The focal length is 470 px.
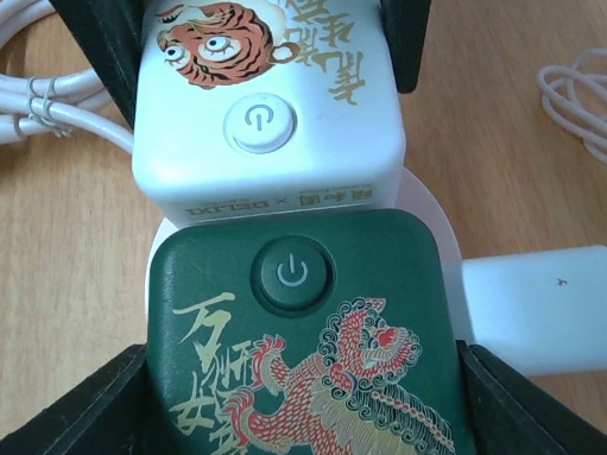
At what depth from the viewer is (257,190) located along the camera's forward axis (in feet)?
0.30

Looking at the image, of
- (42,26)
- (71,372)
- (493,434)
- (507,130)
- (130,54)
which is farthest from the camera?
(42,26)

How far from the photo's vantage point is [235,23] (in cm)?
10.2

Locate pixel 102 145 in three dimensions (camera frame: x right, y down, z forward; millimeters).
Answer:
(-87, -36, 200)

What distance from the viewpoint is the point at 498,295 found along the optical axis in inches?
3.94

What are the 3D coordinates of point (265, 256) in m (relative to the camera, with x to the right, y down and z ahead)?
(-0.007, 0.005, 0.087)

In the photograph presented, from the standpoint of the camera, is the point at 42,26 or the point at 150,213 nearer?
the point at 150,213

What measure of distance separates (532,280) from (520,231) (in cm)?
8.4

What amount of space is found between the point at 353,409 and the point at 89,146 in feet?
0.56

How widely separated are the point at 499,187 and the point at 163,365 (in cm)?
14.9

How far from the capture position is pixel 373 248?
0.286ft

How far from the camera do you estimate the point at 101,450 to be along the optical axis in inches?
2.79

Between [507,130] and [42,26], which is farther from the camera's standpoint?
[42,26]

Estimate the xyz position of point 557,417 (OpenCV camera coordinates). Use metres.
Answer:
(0.034, 0.026, 0.064)

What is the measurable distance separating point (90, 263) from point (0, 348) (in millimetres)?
44

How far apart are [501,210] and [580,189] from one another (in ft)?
0.11

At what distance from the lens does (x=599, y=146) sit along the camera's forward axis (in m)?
0.19

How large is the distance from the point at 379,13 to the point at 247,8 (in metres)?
0.03

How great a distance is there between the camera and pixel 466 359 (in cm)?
8.5

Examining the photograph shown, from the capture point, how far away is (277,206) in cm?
9.6

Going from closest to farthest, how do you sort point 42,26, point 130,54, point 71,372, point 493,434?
1. point 493,434
2. point 130,54
3. point 71,372
4. point 42,26

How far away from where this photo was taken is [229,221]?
9.6 centimetres

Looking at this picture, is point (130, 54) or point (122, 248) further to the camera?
point (122, 248)
